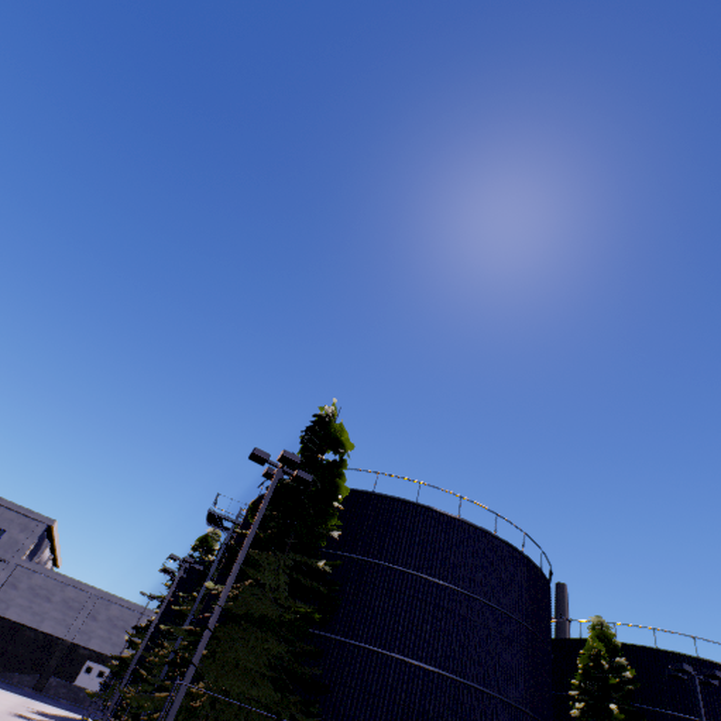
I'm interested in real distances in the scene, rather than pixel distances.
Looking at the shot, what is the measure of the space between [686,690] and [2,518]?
70.1 meters

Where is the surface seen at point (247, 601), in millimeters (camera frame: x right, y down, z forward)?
(-3792, 8377, 15336)

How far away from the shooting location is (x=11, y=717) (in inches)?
1027

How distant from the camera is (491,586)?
19.6 meters

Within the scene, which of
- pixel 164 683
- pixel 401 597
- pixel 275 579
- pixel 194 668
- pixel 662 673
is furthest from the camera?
pixel 662 673

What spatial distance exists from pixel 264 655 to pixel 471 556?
9831 mm

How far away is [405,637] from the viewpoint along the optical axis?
56.5 ft

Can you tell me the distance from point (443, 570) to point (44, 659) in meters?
60.9

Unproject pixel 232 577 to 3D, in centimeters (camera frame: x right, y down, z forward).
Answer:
(-396, 693, 1409)

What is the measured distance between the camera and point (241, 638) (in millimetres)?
14331

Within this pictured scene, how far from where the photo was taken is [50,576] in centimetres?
5494

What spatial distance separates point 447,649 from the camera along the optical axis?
17315 mm

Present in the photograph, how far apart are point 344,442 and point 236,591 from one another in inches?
274

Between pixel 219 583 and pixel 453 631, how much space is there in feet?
38.1

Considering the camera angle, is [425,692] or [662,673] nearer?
[425,692]

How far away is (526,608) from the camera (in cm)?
2030

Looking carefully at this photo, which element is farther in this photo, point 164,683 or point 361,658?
point 361,658

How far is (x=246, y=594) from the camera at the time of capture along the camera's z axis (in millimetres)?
14646

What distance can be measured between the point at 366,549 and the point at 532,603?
28.2 ft

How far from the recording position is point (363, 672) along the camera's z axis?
16.4m

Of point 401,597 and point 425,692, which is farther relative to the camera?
point 401,597

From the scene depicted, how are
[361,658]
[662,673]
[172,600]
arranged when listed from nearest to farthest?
1. [361,658]
2. [662,673]
3. [172,600]

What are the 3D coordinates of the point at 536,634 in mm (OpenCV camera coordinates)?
(8115, 12728, 20219)
